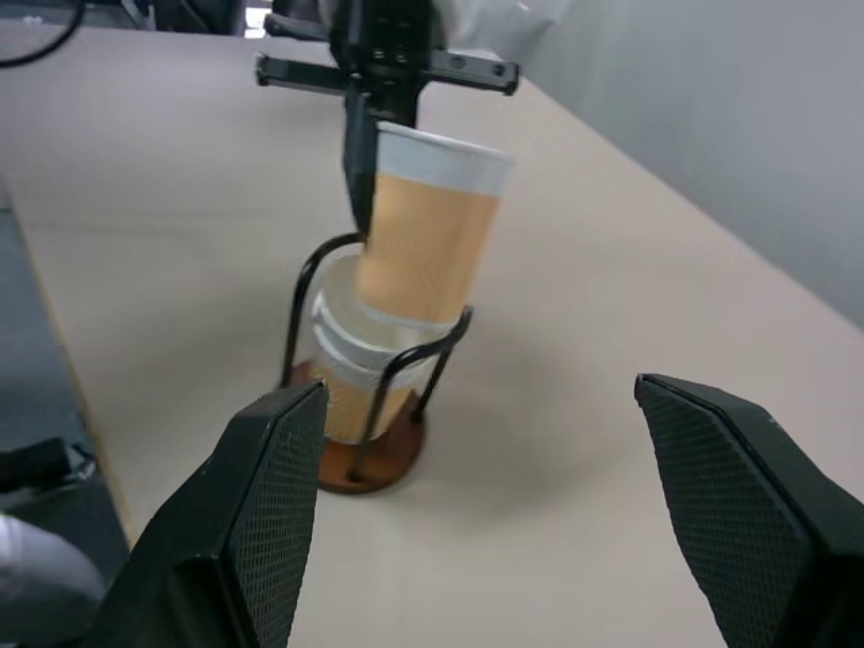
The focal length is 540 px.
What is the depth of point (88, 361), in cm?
34.3
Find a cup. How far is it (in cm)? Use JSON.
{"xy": [439, 185], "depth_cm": 21.7}
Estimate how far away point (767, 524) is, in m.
0.066
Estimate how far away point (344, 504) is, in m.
0.319
